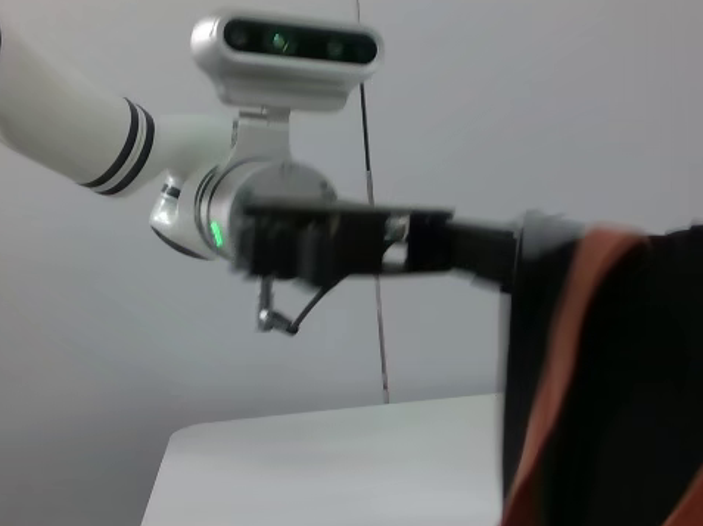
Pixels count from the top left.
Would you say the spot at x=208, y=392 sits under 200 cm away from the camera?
Yes.
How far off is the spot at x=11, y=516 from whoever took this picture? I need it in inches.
It's about 31.8 in away.
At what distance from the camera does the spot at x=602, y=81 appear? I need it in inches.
It's 31.7 in away.
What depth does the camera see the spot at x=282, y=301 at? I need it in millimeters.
805 mm, roughly.
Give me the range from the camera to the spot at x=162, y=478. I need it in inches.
Close to 26.0 in.
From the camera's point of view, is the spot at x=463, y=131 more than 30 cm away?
Yes.
